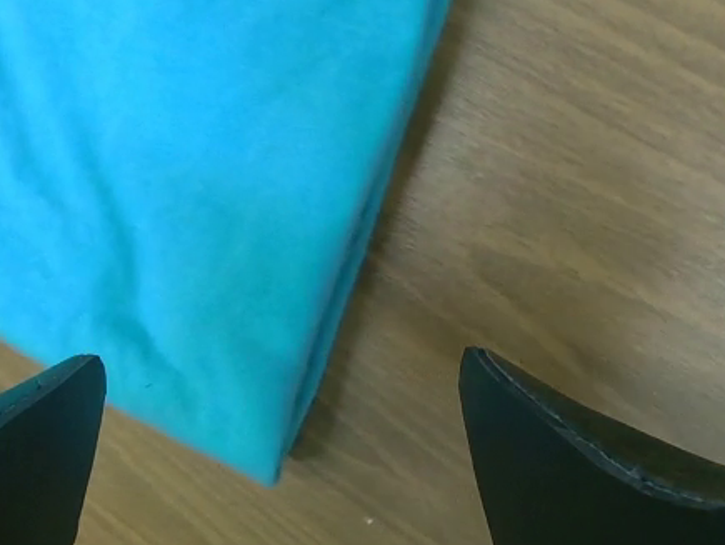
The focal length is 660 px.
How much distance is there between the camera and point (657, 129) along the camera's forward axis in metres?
0.178

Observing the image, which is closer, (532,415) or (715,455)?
(532,415)

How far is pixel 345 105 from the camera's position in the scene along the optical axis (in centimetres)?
18.0

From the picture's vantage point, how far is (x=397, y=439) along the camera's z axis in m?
0.208

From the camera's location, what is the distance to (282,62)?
187 mm

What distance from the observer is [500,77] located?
0.616 feet

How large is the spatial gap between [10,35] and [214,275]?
11.4 centimetres

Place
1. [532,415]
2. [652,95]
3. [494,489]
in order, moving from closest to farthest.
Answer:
[532,415]
[494,489]
[652,95]

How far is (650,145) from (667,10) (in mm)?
34

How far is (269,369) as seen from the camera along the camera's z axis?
0.194 meters

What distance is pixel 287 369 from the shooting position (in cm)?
19.3

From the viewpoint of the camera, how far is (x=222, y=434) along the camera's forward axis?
0.199 meters

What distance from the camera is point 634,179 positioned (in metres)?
0.181

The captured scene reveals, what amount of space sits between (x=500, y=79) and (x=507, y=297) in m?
0.061

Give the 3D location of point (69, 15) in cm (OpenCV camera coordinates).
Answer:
(-9.7, -8.5, 21.1)

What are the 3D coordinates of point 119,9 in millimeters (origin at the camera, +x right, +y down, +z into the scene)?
(-78, -85, 206)

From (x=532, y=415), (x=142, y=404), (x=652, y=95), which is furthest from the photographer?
(x=142, y=404)

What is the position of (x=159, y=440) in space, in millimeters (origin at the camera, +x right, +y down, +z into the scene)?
(-75, 62, 236)

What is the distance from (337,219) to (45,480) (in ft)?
0.335

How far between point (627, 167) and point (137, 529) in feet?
0.687

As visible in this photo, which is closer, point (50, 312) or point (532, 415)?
point (532, 415)

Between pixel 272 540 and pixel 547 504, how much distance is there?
0.149 meters

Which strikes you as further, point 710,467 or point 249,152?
point 249,152
